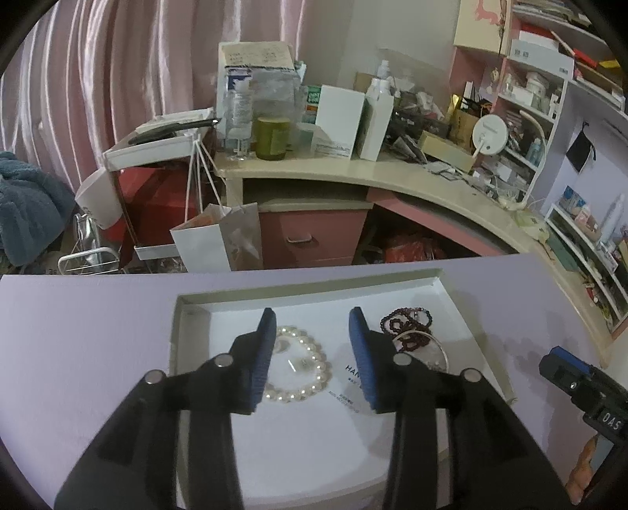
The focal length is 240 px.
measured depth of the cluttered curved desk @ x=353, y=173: 0.550 meters.
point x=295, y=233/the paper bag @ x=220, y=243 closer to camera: The paper bag @ x=220, y=243.
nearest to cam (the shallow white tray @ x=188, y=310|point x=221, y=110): The shallow white tray @ x=188, y=310.
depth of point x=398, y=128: 0.740 meters.
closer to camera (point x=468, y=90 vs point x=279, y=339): Point x=279, y=339.
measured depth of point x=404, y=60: 0.662 meters.
